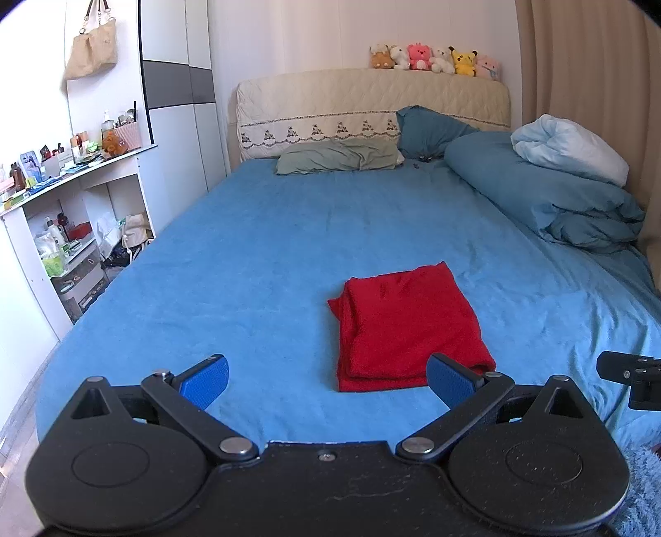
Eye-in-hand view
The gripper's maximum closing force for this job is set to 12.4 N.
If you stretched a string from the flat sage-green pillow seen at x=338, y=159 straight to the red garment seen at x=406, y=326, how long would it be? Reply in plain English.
I'd say 1180mm.
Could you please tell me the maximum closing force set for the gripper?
The maximum closing force is set to 12.4 N.
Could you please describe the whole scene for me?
A bedroom is shown with a large bed covered in a blue sheet, and a folded red cloth item lies on it. Pillows and bunched-up bedding rest near a cream headboard topped with a row of small plush toys. A white desk with assorted small items stands on the left, and black gripper parts with blue pads are in the foreground.
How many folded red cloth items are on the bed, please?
Just one.
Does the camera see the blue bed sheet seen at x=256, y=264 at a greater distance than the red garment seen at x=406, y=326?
yes
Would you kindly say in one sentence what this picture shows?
It shows a gripper's view of a blue-covered bed with a folded red cloth item on it, in a bedroom with a cluttered white desk to the left.
